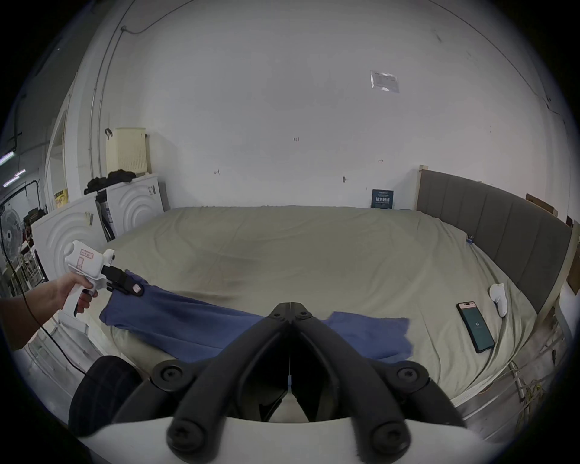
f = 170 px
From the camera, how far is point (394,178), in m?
around 1.099 metres

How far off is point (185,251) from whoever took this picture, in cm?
around 60.3 centimetres

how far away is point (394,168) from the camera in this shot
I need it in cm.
around 107.0 centimetres

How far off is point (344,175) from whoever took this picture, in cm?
around 115.3 centimetres

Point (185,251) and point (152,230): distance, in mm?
around 468 millimetres

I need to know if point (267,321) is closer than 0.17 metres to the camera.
yes

